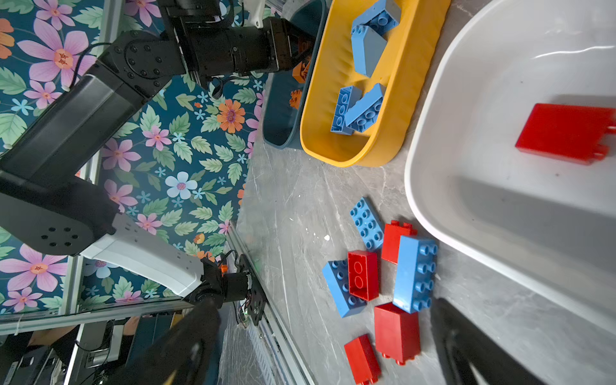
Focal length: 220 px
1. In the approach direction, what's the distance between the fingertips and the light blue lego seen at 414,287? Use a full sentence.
The light blue lego seen at 414,287 lies ahead of the gripper tips, along the gripper axis, by 3.1 in.
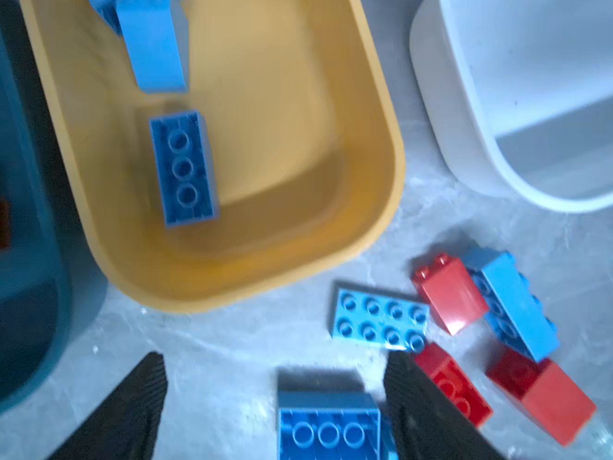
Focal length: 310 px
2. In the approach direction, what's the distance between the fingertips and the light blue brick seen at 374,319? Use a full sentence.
The light blue brick seen at 374,319 lies ahead of the gripper tips, along the gripper axis, by 3.4 in.
